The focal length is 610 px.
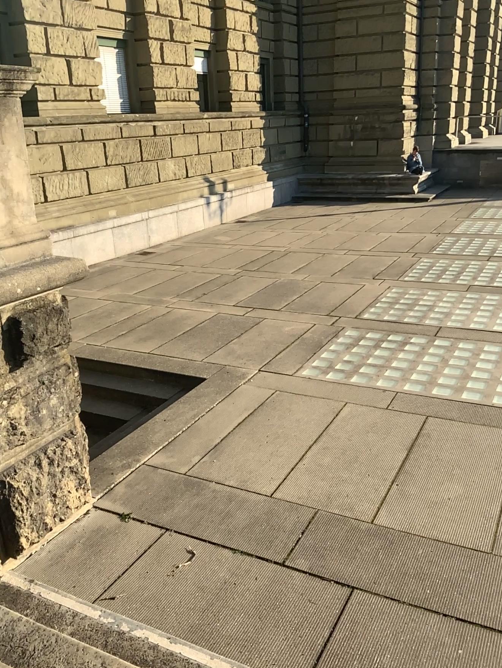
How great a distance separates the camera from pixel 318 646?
304 cm

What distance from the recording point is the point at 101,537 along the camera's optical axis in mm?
3969

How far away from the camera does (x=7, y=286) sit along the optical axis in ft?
10.9

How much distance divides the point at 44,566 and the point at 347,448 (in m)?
2.36

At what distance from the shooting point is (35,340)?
11.7 ft

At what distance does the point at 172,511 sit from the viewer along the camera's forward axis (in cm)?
420

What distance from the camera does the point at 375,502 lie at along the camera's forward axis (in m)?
4.14

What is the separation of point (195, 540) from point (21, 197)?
235cm

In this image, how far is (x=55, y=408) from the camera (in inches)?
150

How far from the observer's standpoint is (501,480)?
427cm

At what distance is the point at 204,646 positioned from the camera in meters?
3.08

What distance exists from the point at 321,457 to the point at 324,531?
875mm

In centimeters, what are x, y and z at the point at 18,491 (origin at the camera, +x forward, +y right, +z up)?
(363, -139, -94)

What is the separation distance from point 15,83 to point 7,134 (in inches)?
11.2

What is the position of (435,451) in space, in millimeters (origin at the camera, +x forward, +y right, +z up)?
(4685, 1428, -913)

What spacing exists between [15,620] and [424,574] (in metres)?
2.22

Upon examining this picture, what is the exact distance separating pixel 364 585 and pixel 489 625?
678 millimetres

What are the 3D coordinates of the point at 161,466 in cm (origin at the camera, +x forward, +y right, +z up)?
(481, -71, -105)
